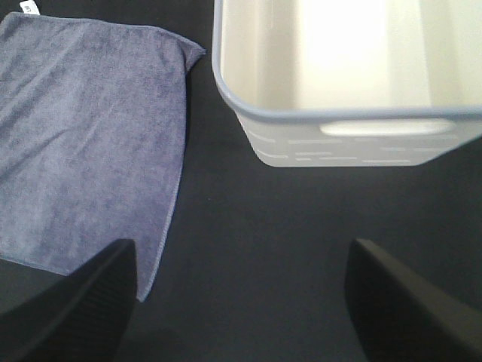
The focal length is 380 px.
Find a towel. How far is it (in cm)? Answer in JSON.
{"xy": [93, 90], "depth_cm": 51.5}
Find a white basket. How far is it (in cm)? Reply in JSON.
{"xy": [342, 82], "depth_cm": 46.8}
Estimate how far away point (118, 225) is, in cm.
46.5
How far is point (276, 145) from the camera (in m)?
0.354
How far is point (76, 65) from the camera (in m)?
0.526
